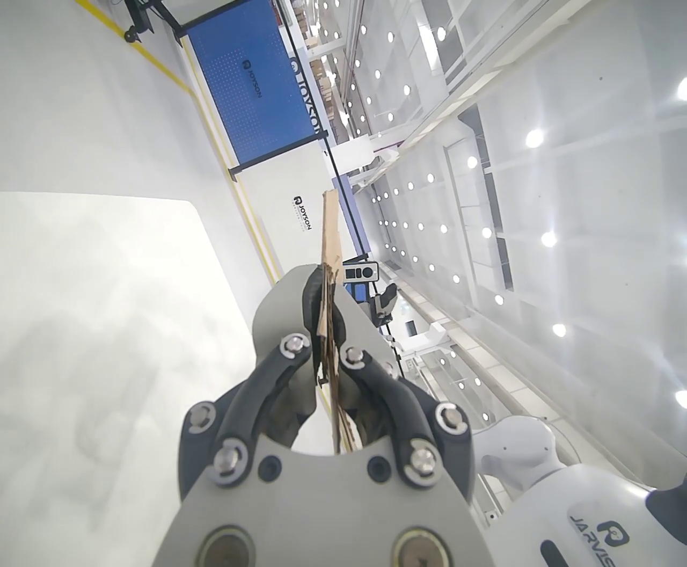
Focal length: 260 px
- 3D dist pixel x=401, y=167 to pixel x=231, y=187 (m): 5.32
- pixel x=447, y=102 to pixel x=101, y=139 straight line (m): 4.92
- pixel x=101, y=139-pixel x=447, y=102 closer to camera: pixel x=101, y=139
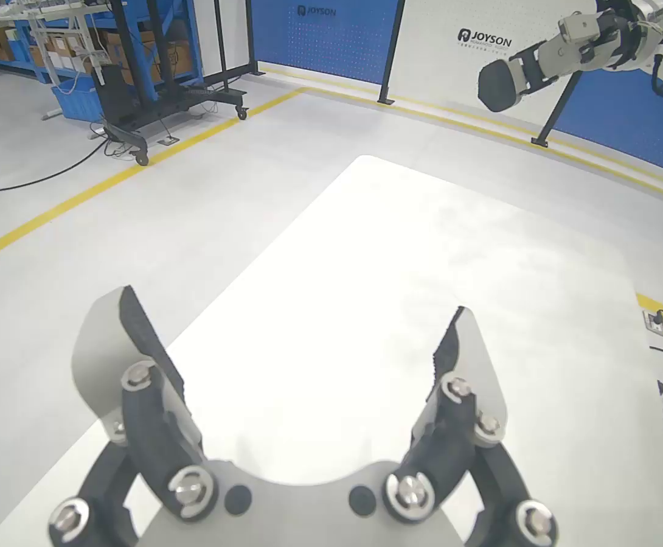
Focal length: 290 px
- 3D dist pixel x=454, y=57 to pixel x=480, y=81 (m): 2.80
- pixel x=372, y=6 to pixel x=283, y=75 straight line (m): 1.16
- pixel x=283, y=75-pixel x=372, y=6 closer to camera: pixel x=372, y=6
